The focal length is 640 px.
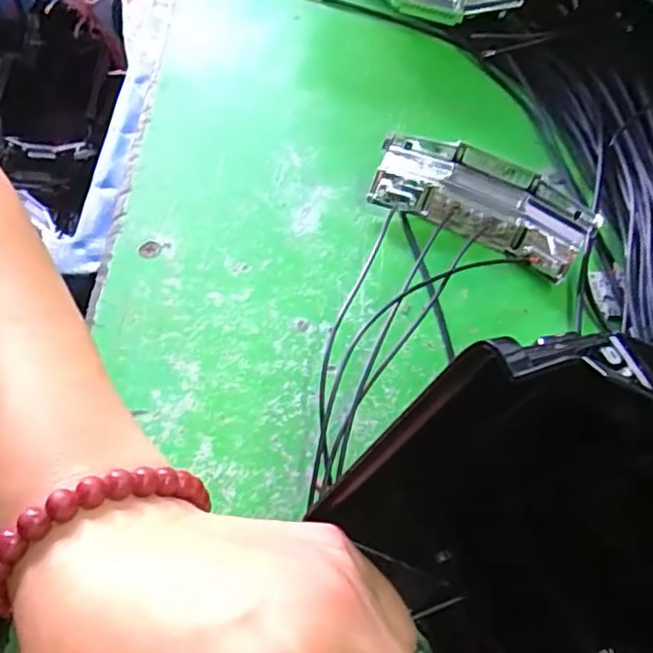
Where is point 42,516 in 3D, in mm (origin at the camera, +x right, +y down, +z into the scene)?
(-72, 48, 161)

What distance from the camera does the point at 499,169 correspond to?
0.971 ft

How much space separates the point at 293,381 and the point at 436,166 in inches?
4.86

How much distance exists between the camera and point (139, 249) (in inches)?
11.26

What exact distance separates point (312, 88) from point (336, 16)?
67 mm

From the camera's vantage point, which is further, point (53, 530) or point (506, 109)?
point (506, 109)

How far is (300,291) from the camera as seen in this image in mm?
279

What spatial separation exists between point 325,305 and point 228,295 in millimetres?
42

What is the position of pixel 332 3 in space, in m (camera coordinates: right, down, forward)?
(0.004, -0.196, 0.388)

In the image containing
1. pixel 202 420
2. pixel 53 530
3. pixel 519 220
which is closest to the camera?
pixel 53 530

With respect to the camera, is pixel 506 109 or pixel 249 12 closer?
pixel 506 109

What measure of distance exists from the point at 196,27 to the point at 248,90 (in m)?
0.064

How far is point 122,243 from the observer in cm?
28.7

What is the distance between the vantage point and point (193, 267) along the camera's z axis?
283mm

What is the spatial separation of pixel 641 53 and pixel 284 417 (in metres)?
0.297

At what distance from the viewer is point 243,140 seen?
327mm

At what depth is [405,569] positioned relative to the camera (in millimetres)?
202

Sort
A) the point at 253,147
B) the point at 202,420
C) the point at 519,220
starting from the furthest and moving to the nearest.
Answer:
the point at 253,147, the point at 519,220, the point at 202,420

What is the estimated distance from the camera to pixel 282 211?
0.988ft

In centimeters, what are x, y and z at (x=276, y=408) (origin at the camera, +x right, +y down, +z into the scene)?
(-1.9, 3.2, 24.9)

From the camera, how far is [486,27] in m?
0.362

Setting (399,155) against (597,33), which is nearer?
(399,155)

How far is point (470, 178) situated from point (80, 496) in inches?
8.66
